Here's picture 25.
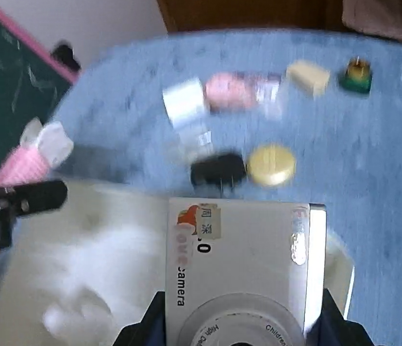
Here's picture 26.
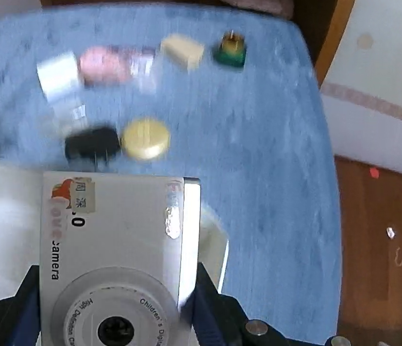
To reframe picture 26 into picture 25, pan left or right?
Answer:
left
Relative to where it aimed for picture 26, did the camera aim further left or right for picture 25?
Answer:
left
